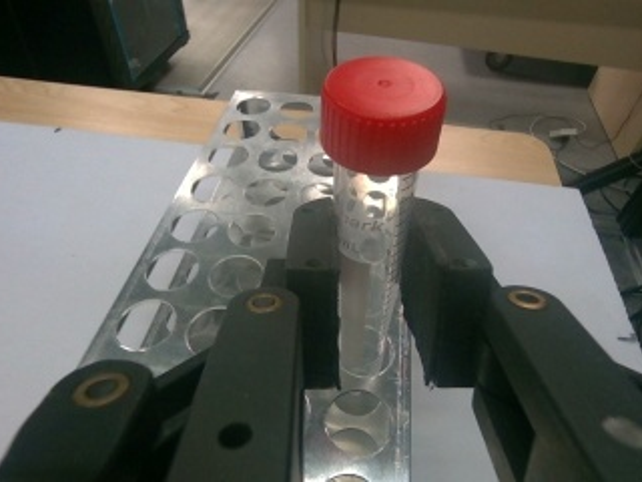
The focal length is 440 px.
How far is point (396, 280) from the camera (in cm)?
9.5
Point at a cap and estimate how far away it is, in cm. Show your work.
Pixel: (382, 91)
Endpoints: (322, 115), (442, 115)
Size in the image = 442 - 322 = 120 px
Actual size ≈ 1.8 cm
Depth = focal length · actual size / size in the image = 440 · 1.8 / 120 = 6.6 cm
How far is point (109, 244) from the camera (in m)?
0.26
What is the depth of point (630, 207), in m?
1.28
